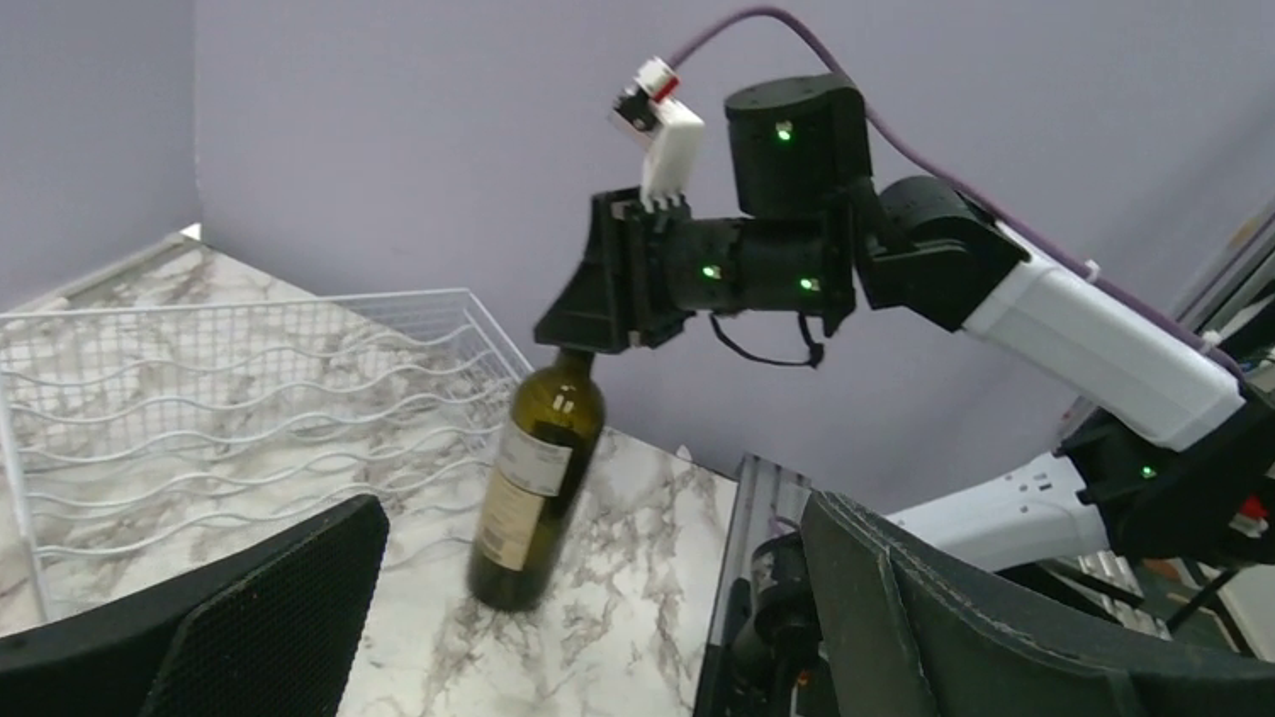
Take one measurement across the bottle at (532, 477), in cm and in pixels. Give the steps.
Physical size ≈ 6.6 cm
Opposite edges: (494, 464), (578, 493)
Size in the image = √((578 - 494)² + (493 - 464)²) = 89 px
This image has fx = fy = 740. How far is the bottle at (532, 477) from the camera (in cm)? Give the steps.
Depth = focal length · physical size / size in the image = 740 · 6.6 / 89 = 54.9 cm
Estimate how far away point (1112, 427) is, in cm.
47.2
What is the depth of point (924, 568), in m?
0.101
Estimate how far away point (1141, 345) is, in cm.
41.8
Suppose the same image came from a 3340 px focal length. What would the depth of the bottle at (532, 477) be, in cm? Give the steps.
Depth = focal length · physical size / size in the image = 3340 · 6.6 / 89 = 247.7 cm
